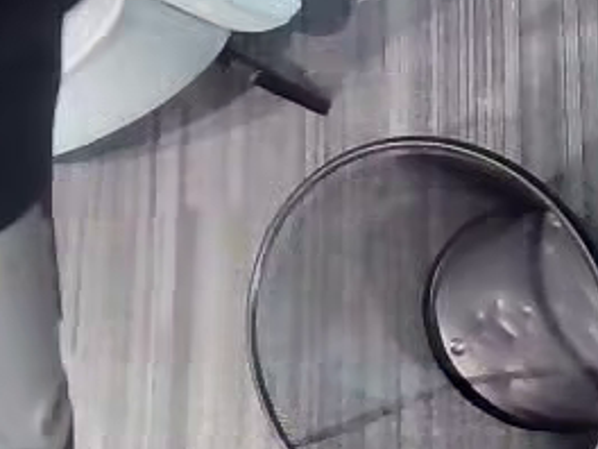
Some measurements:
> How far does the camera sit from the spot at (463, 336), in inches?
25.5 inches.
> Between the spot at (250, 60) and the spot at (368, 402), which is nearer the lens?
The spot at (368, 402).
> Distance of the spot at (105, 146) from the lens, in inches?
36.9 inches.
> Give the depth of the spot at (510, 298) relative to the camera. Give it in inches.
24.3 inches.
